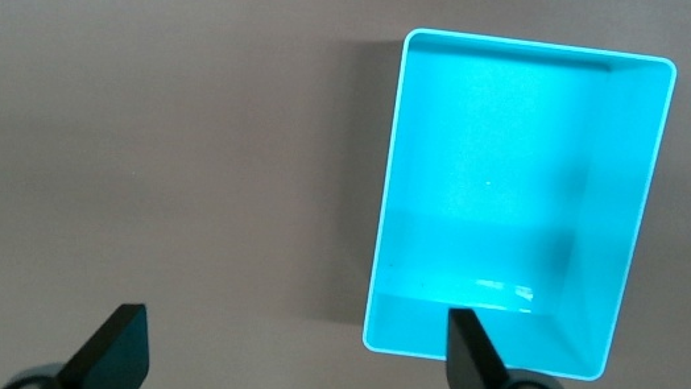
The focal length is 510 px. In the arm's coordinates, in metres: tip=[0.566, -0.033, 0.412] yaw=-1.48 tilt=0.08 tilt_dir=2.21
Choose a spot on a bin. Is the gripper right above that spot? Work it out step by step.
Bin: at (623, 210)
Spot straight below the gripper: (348, 128)
Offset right in the picture ≈ 0.254 m
Offset up in the picture ≈ -0.064 m
Picture right, in the arm's axes = (cos(yaw), sin(yaw)) = (cos(-1.48), sin(-1.48)) = (0.091, -0.996)
Picture up, in the arm's axes = (-sin(yaw), cos(yaw)) = (0.996, 0.091)
Move = offset right * picture right + offset up * picture up = 0.254 * (0.091, -0.996) + (-0.064) * (0.996, 0.091) = (-0.041, -0.259) m
Target = tip + move = (0.566, -0.033) + (-0.041, -0.259) = (0.525, -0.292) m
Length of the move = sqrt((-0.041)^2 + (-0.259)^2) = 0.262 m
Lined up (within 0.02 m)? 0.262 >= 0.02, so no
